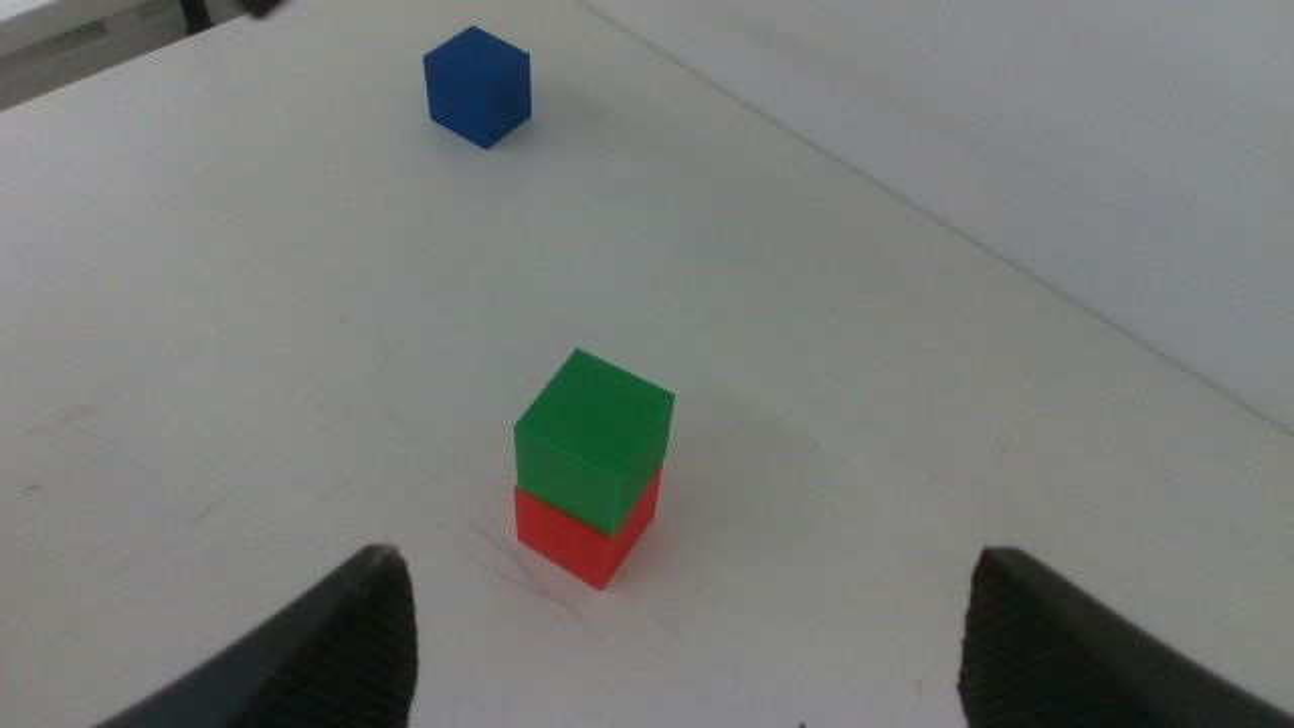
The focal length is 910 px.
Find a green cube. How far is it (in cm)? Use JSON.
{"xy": [591, 439], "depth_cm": 37.8}
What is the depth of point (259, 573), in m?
0.43
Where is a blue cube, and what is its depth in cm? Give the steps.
Pixel: (480, 87)
Edges: (423, 58), (530, 114)
Size in the image = sqrt((530 - 423)^2 + (114 - 58)^2) = 121 px
Physical size ≈ 7.9 cm
Depth = focal length * physical size / size in the image = 910 * 7.9 / 121 = 59.4 cm
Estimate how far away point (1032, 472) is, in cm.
51.4
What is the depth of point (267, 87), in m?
0.64
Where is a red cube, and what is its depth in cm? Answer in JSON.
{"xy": [583, 534], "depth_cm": 41.2}
